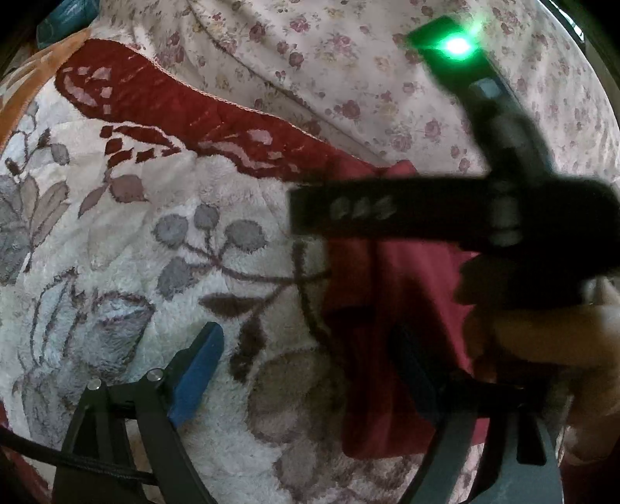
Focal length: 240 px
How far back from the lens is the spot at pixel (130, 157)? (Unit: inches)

6.9

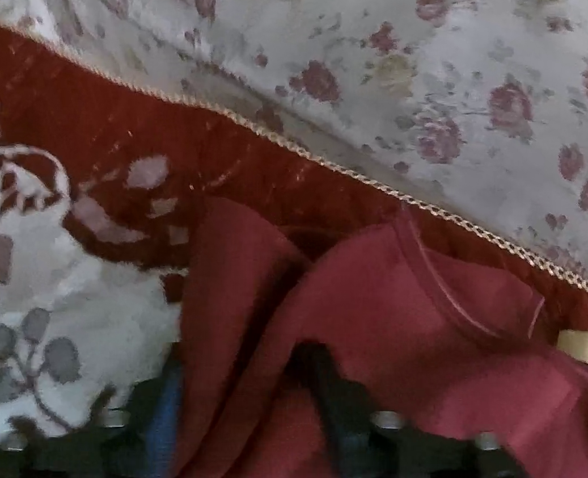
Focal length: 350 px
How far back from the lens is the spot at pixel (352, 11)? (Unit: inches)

6.3

